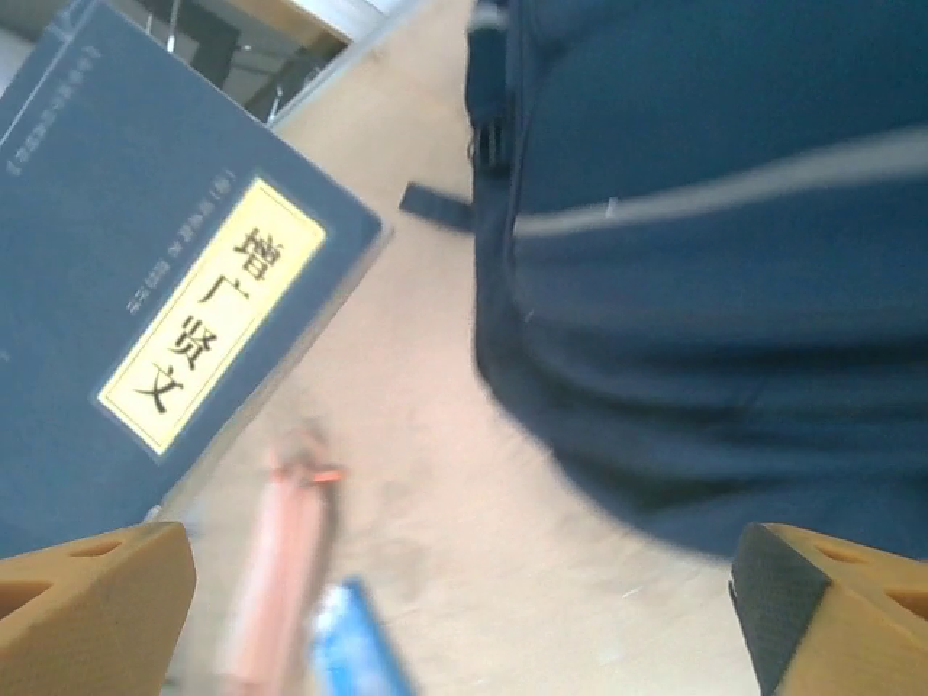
In this image, the farther of the book located at (160,305) and the backpack located at (725,247) from the gripper's fingertips is the backpack.
the depth move for the blue booklet located at (348,650) to reach the book located at (160,305), relative to the camera, is closer
Carrying the backpack located at (725,247) to the pink pencil case located at (283,573) means a horizontal move to the left in the frame.
In image terms, the vertical direction the backpack located at (725,247) must move to reach the pink pencil case located at (283,573) is down.
